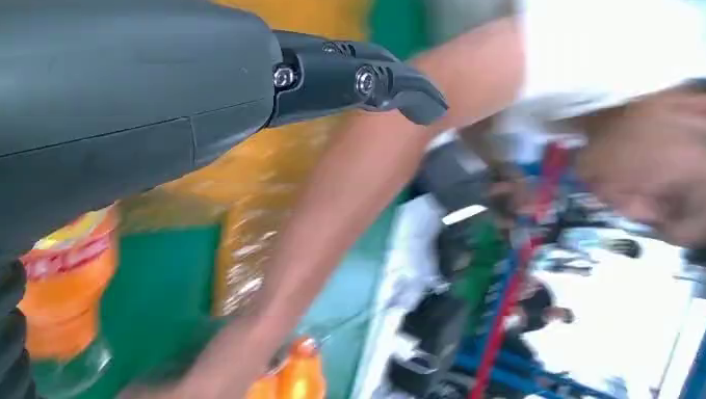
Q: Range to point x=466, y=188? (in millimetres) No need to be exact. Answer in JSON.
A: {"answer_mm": 947}
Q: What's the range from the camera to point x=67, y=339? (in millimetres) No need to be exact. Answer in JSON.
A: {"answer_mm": 267}
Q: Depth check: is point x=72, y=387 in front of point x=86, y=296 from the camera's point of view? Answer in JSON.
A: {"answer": false}
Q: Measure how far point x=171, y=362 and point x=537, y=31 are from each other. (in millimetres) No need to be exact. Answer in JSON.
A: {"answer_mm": 500}
